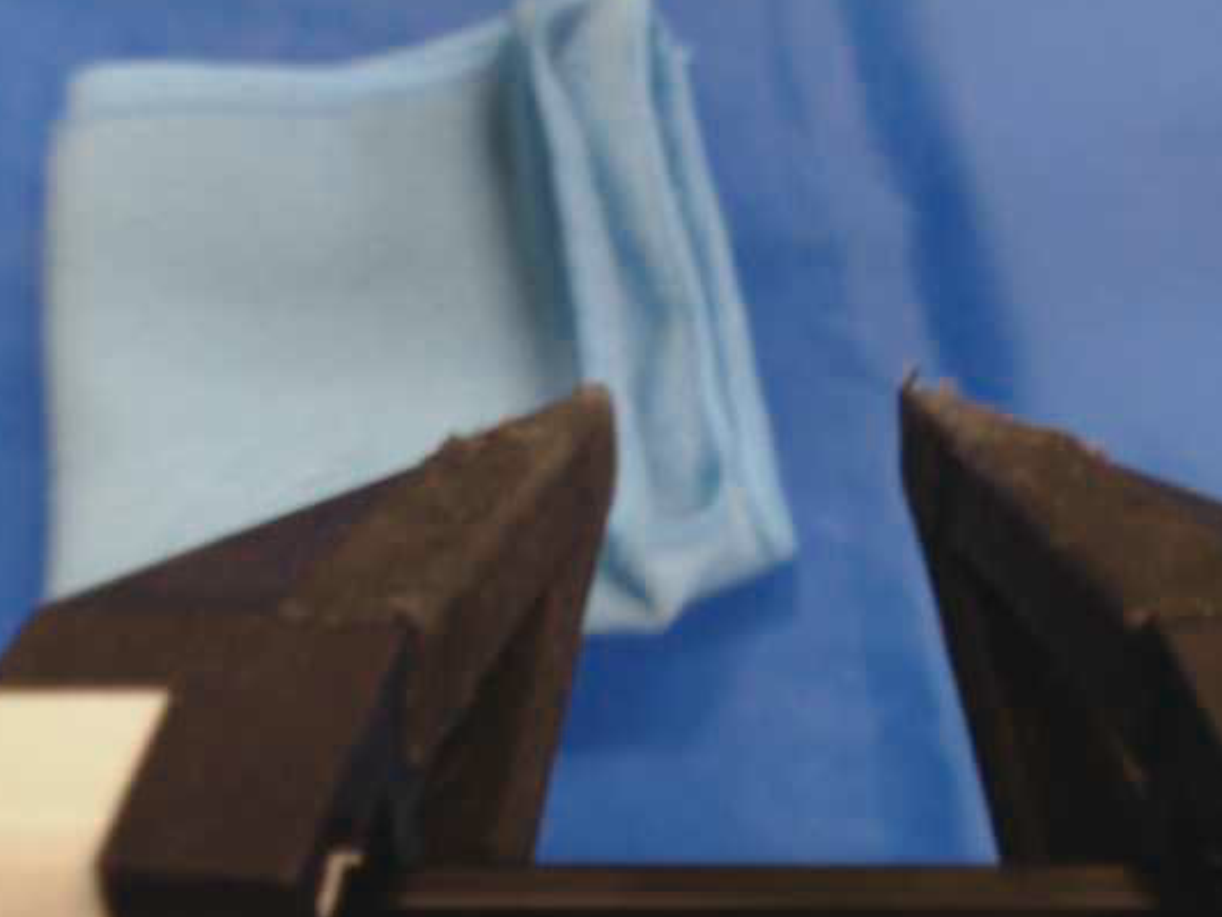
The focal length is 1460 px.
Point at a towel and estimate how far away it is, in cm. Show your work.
Pixel: (322, 267)
Edges: (51, 412), (733, 275)
Size in pixels = √((733 - 51)² + (412 - 275)²) = 696 px
True size ≈ 15.0 cm
Depth = focal length · true size / size in pixels = 1460 · 15.0 / 696 = 31.5 cm
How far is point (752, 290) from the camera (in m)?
0.31
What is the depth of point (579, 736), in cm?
27.9
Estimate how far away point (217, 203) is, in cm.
32.6
